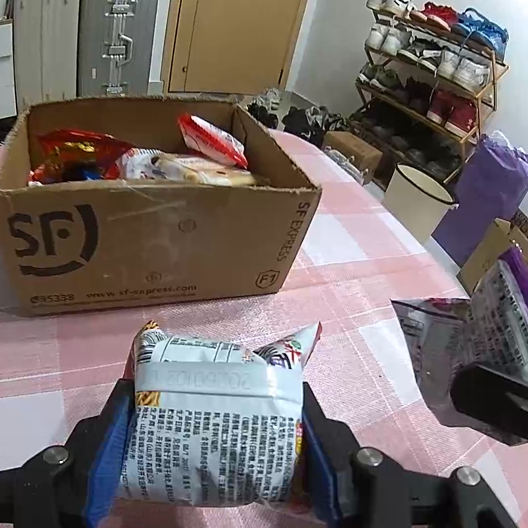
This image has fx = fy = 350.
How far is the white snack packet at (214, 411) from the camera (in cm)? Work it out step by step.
True size ≈ 5.6 cm
Opposite edges: (132, 405), (302, 418)
Apparent size = √((302 − 132)² + (418 − 405)²) = 170 px
Distance from the camera = focal length × true size / apparent size = 350 × 5.6 / 170 = 11.5 cm
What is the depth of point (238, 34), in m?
1.99
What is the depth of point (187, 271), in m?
0.24
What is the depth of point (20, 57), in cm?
114.6
